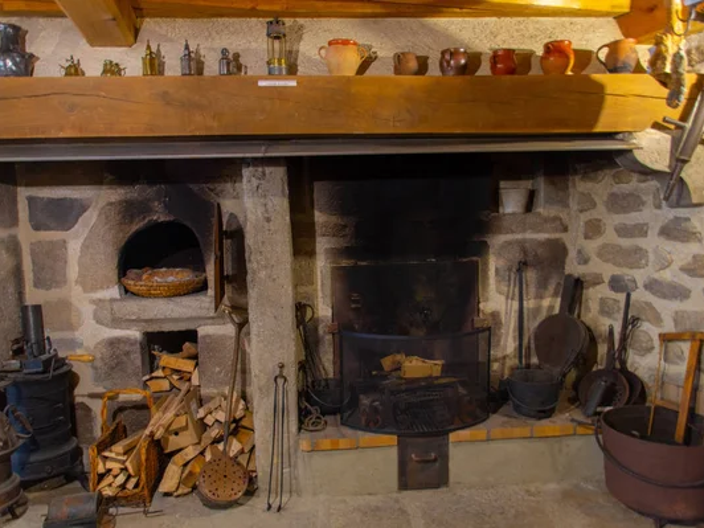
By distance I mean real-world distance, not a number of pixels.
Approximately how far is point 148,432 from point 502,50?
7.30 feet

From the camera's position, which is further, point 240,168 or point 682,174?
point 240,168

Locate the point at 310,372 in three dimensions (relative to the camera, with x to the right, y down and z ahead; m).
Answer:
(-0.21, 0.54, 2.86)

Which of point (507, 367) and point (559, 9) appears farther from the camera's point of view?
point (507, 367)

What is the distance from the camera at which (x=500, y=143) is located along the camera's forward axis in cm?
222

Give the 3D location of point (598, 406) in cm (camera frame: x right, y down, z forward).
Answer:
(114, 66, 262)

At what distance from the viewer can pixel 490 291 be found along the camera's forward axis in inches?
117

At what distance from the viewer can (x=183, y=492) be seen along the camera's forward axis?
2563 millimetres

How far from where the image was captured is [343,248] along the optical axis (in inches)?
112

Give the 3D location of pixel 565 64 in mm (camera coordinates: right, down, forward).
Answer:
(849, -794, 2252)

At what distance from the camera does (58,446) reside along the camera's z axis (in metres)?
2.66

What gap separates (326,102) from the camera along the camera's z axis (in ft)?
6.83

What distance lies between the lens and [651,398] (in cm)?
255

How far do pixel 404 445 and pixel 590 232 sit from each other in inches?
56.1

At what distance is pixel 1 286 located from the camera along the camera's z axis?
2638mm

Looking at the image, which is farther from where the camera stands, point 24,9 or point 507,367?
point 507,367

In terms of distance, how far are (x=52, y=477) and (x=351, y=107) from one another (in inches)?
85.3

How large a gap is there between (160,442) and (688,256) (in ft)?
8.14

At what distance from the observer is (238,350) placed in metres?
2.68

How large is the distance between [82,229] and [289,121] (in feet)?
4.34

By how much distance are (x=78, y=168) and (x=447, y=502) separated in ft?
7.51
